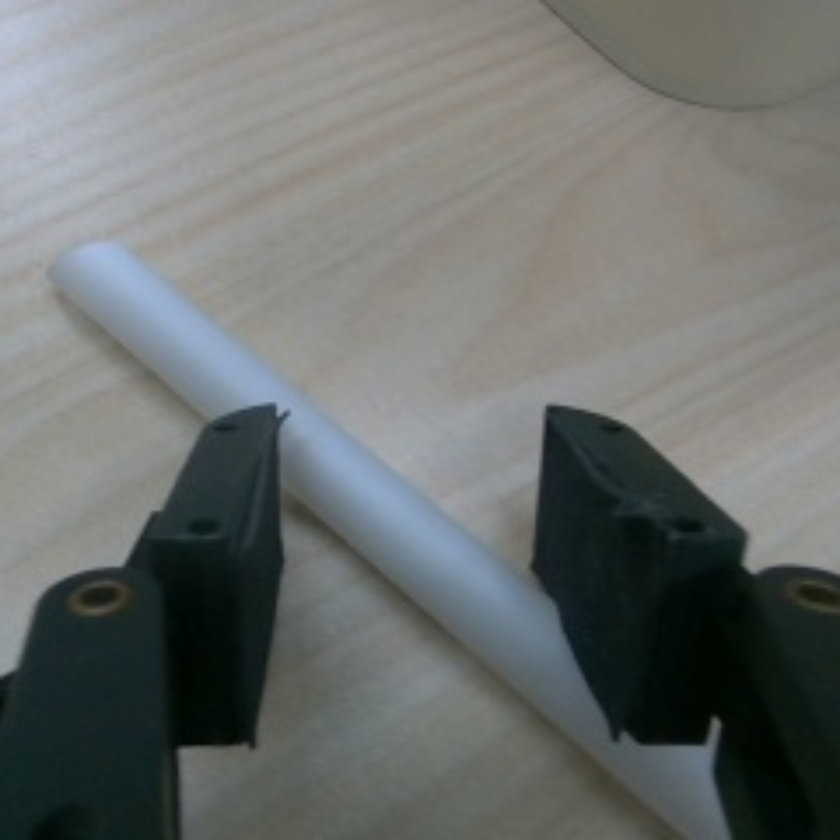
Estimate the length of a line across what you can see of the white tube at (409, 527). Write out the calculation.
True size: about 1.2 cm
Edges: (376, 567), (433, 501)
Size in pixels = sqrt((433 - 376)^2 + (567 - 501)^2) = 87 px
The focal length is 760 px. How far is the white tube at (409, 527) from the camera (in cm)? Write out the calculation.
Depth = focal length * true size / size in pixels = 760 * 1.2 / 87 = 10.5 cm
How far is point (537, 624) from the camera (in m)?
0.092
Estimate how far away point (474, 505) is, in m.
0.115
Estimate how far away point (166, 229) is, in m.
0.137
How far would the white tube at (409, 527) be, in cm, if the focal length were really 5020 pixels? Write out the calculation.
Depth = focal length * true size / size in pixels = 5020 * 1.2 / 87 = 69.2 cm
